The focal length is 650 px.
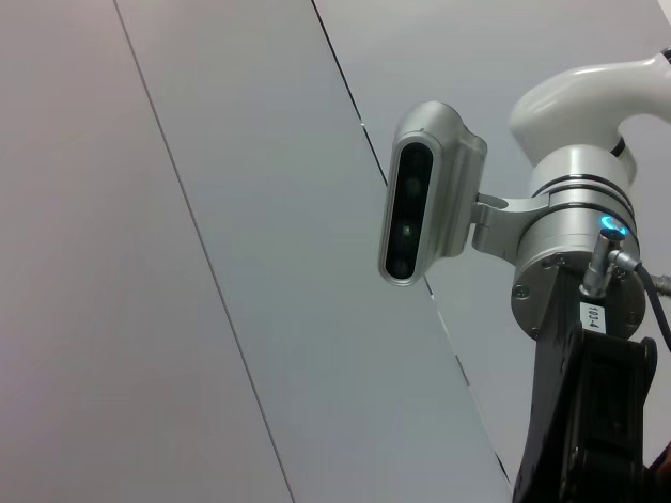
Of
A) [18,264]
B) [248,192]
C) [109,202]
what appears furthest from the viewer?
[248,192]

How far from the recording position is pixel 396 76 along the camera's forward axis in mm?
927

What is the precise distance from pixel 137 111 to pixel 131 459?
1.053ft

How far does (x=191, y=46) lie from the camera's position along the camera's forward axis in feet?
2.37

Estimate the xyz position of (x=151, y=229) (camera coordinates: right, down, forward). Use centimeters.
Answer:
(-16.4, -2.0, 57.8)

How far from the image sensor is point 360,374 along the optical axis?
29.48 inches

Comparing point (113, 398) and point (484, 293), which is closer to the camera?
point (113, 398)

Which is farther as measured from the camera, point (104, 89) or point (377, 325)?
point (377, 325)

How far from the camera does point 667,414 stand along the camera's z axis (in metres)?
0.82

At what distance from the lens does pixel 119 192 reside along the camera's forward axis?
1.853 ft

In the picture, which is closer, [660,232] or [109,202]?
[109,202]

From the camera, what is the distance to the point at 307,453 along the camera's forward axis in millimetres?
629

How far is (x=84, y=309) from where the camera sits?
49.7 centimetres

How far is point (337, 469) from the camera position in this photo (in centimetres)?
65.5

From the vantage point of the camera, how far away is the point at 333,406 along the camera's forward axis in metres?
0.69

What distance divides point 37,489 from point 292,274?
35.0 cm

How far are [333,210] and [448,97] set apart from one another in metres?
0.23

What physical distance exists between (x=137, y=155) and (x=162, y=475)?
0.28 meters

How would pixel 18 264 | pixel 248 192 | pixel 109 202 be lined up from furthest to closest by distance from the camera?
pixel 248 192 > pixel 109 202 > pixel 18 264

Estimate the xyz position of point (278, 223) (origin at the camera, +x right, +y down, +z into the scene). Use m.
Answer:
(-0.064, -0.031, 0.729)

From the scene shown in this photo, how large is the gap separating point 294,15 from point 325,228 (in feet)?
1.12

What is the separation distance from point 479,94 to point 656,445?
50.2 cm

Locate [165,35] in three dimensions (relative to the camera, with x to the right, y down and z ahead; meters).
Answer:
(-0.181, -0.230, 0.696)
